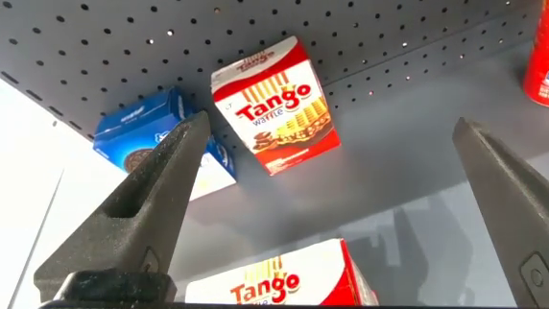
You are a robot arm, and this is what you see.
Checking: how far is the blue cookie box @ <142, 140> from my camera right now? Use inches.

Close to 13.1 inches.

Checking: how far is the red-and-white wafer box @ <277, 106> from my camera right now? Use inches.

Close to 13.2 inches.

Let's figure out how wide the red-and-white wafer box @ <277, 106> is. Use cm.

Somewhere near 10.3 centimetres.

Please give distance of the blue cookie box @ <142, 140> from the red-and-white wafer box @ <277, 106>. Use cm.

Just about 14.8 centimetres.

